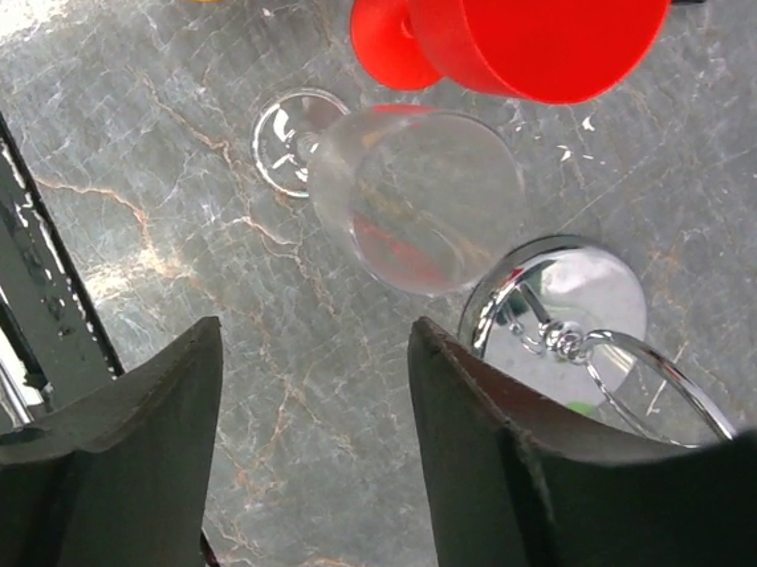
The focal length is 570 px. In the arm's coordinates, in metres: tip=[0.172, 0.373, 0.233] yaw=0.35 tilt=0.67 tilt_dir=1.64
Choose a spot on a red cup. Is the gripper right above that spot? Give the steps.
Red cup: at (521, 19)
Going straight down, the gripper lands at: (242, 203)
Error right in the picture ~ 0.116 m
Error up in the picture ~ 0.095 m
Picture right, in the arm's axes = (cos(yaw), sin(yaw)) = (cos(0.35), sin(0.35)) = (0.939, 0.343)
Picture up, in the arm's axes = (-sin(yaw), cos(yaw)) = (-0.343, 0.939)
Move = error right * picture right + error up * picture up = 0.116 * (0.939, 0.343) + 0.095 * (-0.343, 0.939) = (0.076, 0.129) m
Target = tip + move = (0.172, 0.373) + (0.076, 0.129) = (0.248, 0.502) m
Distance to move = sqrt(0.076**2 + 0.129**2) = 0.150 m
Lined up (within 0.02 m)? 0.150 >= 0.02, so no
